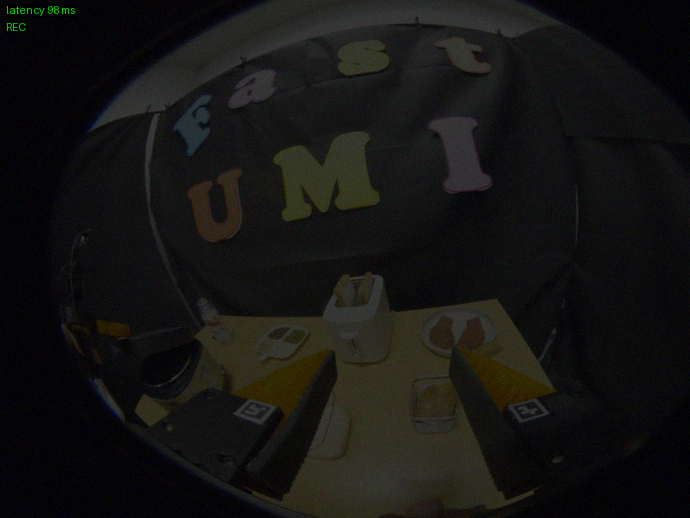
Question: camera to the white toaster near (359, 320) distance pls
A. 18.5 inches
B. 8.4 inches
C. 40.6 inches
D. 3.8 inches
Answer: A

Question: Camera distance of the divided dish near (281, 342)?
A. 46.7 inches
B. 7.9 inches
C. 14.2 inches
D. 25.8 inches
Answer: D

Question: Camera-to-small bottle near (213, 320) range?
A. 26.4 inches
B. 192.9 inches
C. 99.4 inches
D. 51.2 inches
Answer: A

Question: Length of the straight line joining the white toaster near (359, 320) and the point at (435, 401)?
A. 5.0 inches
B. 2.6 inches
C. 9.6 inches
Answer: C

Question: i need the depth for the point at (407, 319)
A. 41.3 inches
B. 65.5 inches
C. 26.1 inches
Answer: C

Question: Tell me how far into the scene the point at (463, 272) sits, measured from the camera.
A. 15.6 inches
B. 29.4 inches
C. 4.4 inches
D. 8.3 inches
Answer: B

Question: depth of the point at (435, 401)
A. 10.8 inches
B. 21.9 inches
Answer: A

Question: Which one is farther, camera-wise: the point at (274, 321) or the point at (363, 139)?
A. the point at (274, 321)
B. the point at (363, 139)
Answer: A

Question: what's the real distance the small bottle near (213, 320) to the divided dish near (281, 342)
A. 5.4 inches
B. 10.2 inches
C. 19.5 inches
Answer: B

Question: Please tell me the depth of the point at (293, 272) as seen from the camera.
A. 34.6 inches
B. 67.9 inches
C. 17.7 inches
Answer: A

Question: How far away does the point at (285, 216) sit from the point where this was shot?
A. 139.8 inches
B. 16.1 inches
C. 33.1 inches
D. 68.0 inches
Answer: C

